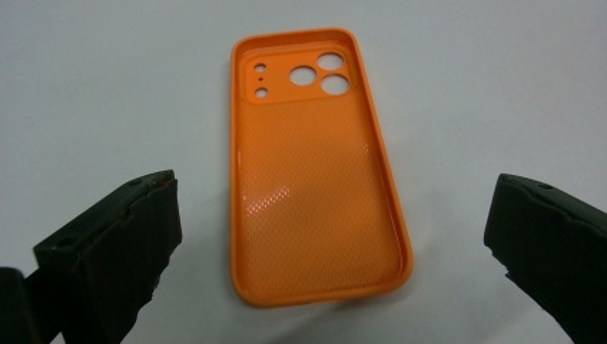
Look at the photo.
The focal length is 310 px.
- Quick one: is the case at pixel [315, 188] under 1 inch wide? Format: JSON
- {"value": false}
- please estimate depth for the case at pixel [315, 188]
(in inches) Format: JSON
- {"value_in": 5.9}
